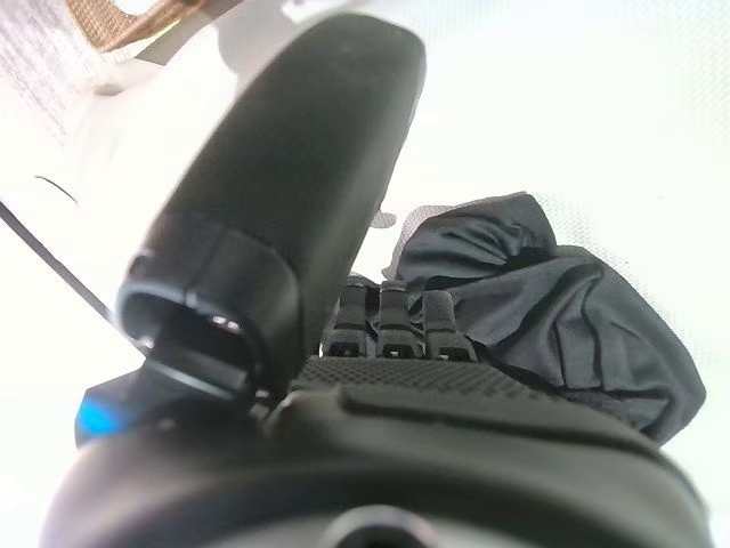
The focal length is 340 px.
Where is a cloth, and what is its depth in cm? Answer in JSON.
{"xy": [543, 308], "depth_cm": 24.6}
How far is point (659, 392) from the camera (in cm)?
23.1
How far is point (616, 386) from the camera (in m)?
0.23
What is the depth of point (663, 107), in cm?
17.0
